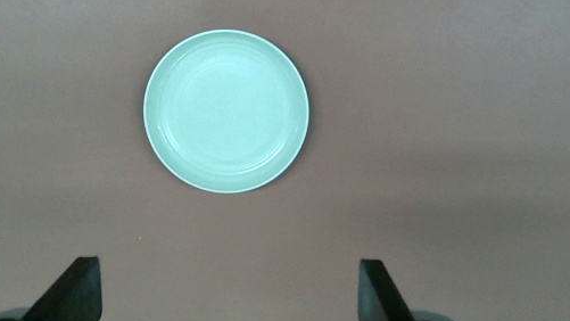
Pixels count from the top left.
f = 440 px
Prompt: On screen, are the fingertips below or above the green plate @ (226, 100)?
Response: below

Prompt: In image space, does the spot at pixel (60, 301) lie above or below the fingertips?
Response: below

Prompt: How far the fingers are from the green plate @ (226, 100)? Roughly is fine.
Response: 15 in

